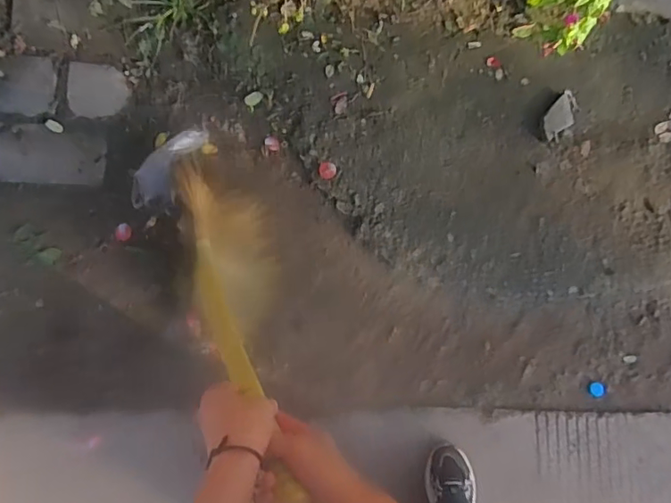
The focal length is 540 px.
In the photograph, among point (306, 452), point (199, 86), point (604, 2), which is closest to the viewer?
point (306, 452)

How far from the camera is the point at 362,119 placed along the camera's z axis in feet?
4.14

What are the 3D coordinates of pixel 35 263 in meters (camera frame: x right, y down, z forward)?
(-0.652, 0.026, 1.134)

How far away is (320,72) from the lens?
1.26m

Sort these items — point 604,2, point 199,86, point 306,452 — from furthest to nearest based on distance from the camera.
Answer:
point 199,86 → point 604,2 → point 306,452

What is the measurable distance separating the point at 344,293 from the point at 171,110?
1.902 ft

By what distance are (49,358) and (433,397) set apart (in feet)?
2.84

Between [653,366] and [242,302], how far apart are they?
99.6 centimetres

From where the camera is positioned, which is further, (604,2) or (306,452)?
(604,2)

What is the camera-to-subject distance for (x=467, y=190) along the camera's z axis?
4.231ft

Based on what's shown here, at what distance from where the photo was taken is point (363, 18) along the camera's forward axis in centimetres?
127.4

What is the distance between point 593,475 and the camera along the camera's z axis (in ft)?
4.13

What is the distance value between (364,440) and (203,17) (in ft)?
3.37

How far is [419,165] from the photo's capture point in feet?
4.19

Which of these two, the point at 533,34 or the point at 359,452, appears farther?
the point at 533,34

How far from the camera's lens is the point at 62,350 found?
3.826ft

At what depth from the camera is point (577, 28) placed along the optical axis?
1.15m

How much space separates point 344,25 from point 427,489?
3.470 ft

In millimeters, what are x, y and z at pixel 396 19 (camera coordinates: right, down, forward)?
(145, -555, 1290)

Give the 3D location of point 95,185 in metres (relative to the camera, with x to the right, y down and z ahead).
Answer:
(-0.531, -0.145, 1.164)

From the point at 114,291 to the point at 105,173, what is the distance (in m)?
0.26

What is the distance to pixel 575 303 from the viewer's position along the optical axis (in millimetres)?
1303

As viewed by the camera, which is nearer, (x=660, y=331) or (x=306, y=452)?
(x=306, y=452)
